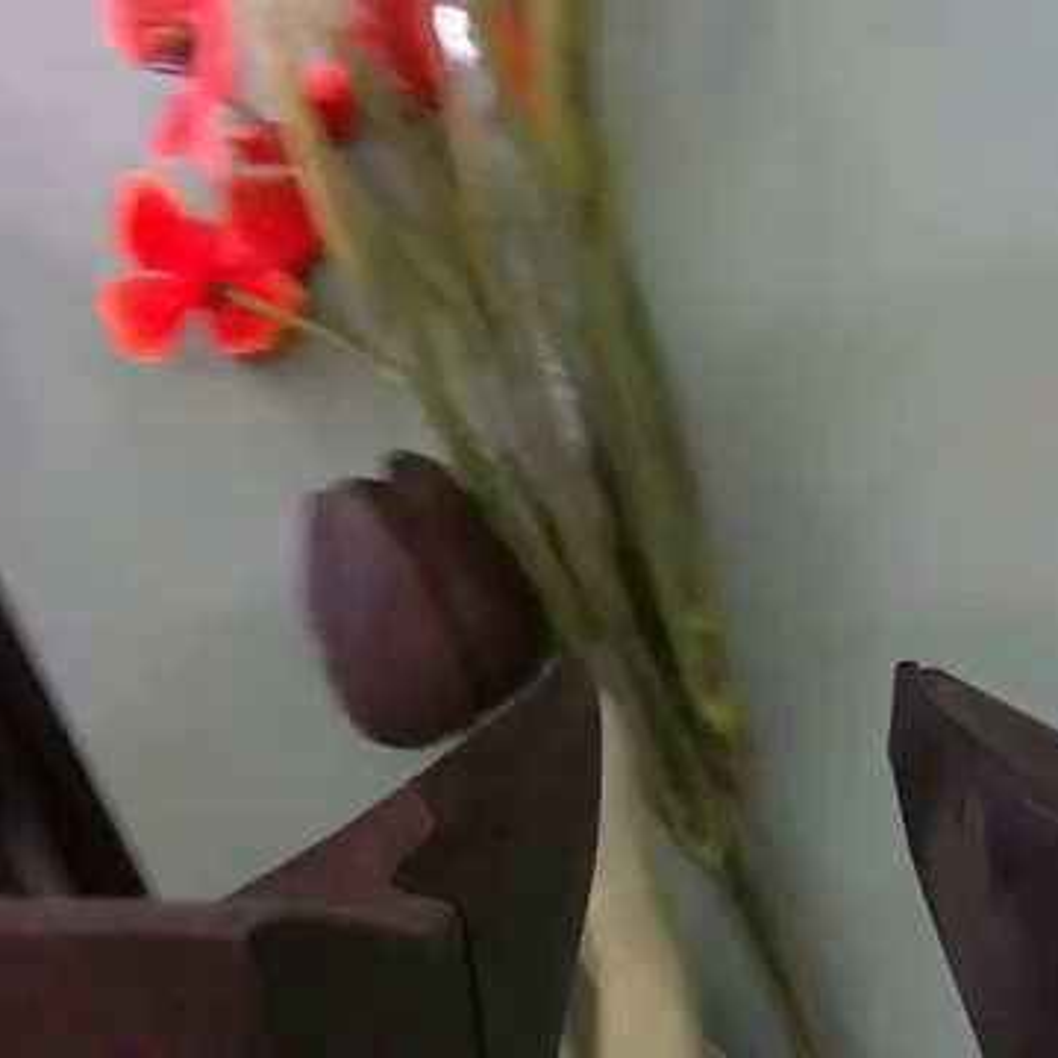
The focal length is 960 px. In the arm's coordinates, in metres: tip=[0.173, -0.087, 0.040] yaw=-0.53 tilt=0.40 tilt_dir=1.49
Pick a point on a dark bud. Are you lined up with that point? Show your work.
Dark bud: at (407, 601)
Going straight down, the gripper lands at: (781, 652)
Gap right in the picture ~ -0.054 m
Gap up in the picture ~ 0.010 m
Picture right, in the arm's axes = (cos(yaw), sin(yaw)) = (cos(-0.53), sin(-0.53)) = (0.863, -0.506)
Picture up, in the arm's axes = (-sin(yaw), cos(yaw)) = (0.506, 0.863)
Move = gap right * picture right + gap up * picture up = -0.054 * (0.863, -0.506) + 0.010 * (0.506, 0.863) = (-0.042, 0.036) m
Goal = tip + move = (0.173, -0.087) + (-0.042, 0.036) = (0.131, -0.051) m
Length of the move = sqrt((-0.042)**2 + 0.036**2) = 0.055 m
Lined up (within 0.02 m)? 0.055 >= 0.02, so no
